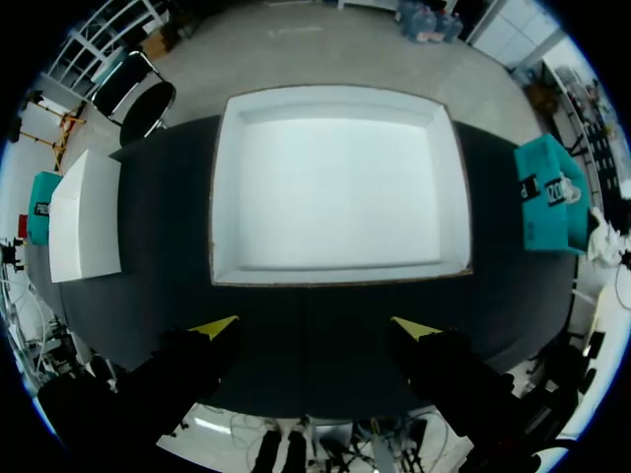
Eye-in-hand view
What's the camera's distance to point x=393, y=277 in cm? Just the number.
25.9
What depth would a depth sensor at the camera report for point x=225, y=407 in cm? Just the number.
35.1
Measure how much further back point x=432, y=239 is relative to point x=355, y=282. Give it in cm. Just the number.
9.9
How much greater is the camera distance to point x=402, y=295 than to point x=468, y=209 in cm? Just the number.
9.3
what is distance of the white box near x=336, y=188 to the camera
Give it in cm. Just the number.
34.9
